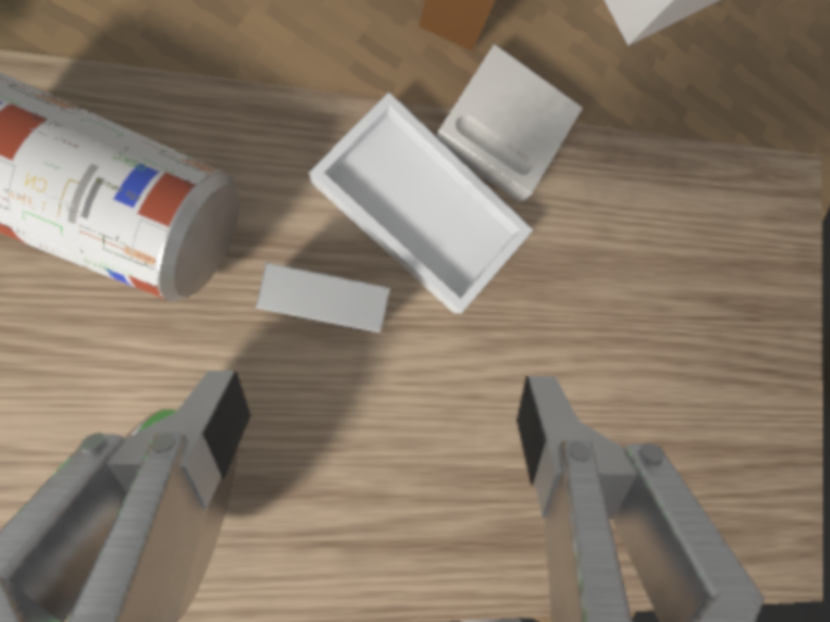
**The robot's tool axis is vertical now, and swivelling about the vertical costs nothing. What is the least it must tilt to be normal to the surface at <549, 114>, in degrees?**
0 deg

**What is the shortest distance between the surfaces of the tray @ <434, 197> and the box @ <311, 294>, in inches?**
0.8in

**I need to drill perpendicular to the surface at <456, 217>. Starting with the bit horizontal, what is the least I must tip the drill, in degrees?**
90 deg

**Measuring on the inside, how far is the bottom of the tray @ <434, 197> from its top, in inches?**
0.4in

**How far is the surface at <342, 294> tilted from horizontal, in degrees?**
0 deg

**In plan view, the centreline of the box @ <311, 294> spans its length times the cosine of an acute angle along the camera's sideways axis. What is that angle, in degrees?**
11 deg

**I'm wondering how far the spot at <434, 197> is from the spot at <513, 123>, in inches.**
2.5in

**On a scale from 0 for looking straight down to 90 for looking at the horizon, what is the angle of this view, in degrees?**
9 deg

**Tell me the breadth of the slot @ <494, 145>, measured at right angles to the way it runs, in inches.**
0.5in

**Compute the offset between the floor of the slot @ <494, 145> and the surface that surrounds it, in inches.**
0.2in

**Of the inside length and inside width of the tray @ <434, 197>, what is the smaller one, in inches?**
2.1in

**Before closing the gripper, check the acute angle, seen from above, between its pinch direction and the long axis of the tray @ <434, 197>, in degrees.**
41 deg

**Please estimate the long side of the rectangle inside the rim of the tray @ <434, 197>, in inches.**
4.0in

